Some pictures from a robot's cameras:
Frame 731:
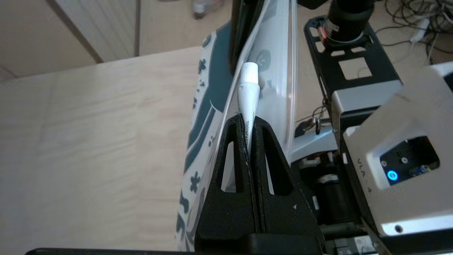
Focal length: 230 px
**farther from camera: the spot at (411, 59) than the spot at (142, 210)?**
yes

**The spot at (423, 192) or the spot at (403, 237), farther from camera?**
spot at (403, 237)

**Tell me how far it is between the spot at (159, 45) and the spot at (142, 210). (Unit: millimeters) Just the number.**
1382

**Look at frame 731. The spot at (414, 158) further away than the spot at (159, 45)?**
no

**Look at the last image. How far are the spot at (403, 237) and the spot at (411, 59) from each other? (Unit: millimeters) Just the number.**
1349

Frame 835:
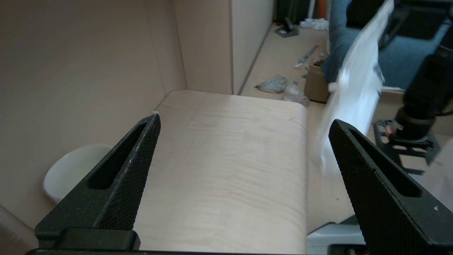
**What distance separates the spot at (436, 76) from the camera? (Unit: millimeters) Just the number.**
533

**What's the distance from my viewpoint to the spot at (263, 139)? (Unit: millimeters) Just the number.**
464

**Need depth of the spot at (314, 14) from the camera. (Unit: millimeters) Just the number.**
2958

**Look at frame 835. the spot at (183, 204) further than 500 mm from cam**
no

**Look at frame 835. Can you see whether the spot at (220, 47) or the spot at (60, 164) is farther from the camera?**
spot at (220, 47)

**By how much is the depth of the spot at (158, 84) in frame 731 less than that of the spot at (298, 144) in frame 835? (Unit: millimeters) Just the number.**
123

